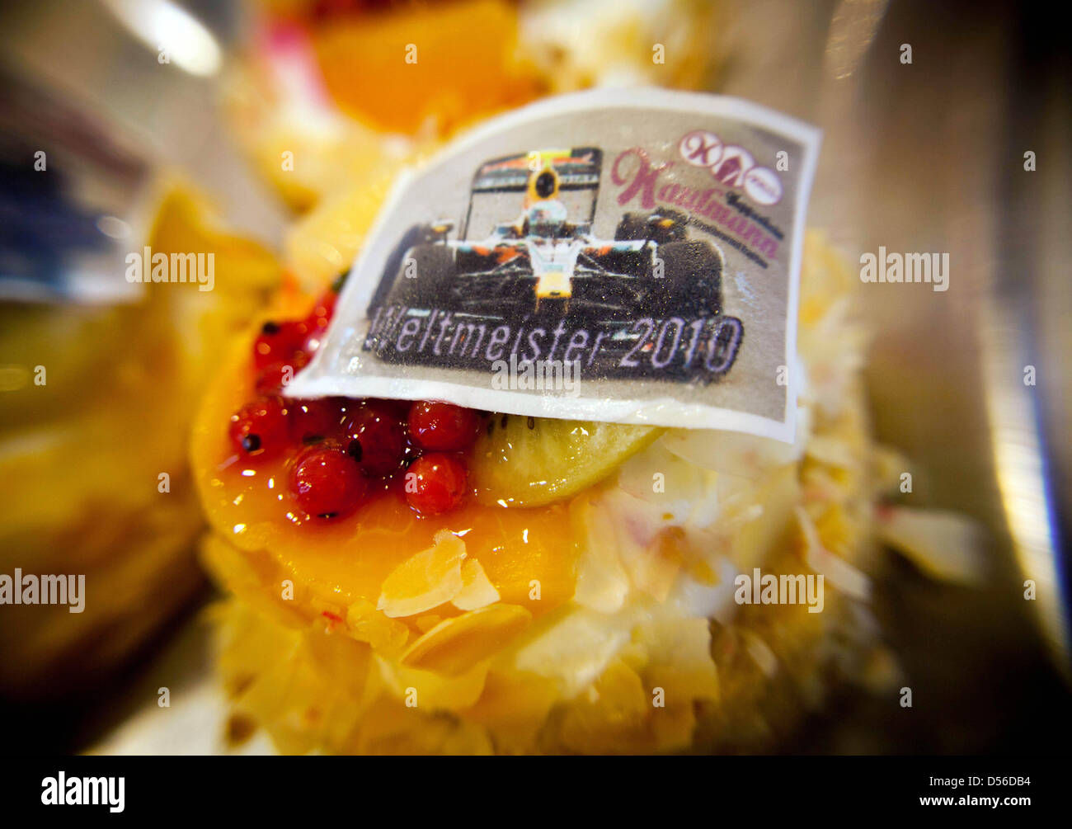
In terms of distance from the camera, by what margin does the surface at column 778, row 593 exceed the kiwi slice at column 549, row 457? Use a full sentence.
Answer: Seen from the camera, the surface at column 778, row 593 lies further off than the kiwi slice at column 549, row 457 by about 2.0 centimetres.
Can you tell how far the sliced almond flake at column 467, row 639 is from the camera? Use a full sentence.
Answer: As far as I can tell, the sliced almond flake at column 467, row 639 is 7.7 centimetres from the camera.
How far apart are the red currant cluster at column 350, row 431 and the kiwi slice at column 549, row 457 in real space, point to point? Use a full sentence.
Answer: The estimated distance from the kiwi slice at column 549, row 457 to the red currant cluster at column 350, row 431 is 2.4 centimetres.
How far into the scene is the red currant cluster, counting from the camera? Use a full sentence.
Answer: The range from the camera to the red currant cluster is 8.1 centimetres.
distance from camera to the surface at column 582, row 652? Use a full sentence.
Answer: The surface at column 582, row 652 sits 8.4 centimetres from the camera.
